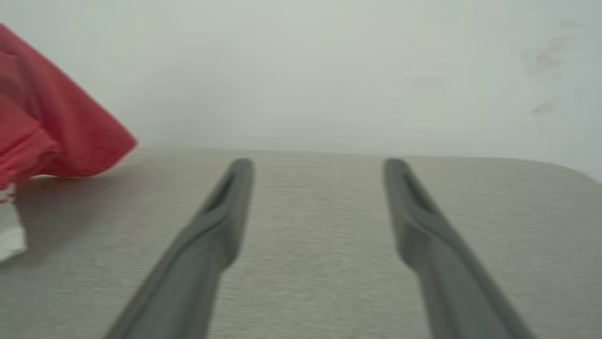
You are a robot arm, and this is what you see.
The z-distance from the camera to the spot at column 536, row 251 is 303 millimeters.
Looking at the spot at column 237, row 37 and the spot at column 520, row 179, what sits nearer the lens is the spot at column 520, row 179.
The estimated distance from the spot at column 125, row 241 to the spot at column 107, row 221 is 45 millimeters.
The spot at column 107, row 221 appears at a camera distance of 355 millimeters.
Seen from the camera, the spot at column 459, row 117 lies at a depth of 598 millimeters.
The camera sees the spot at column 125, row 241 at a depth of 328 millimeters.
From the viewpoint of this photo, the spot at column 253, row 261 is 299 millimeters away.
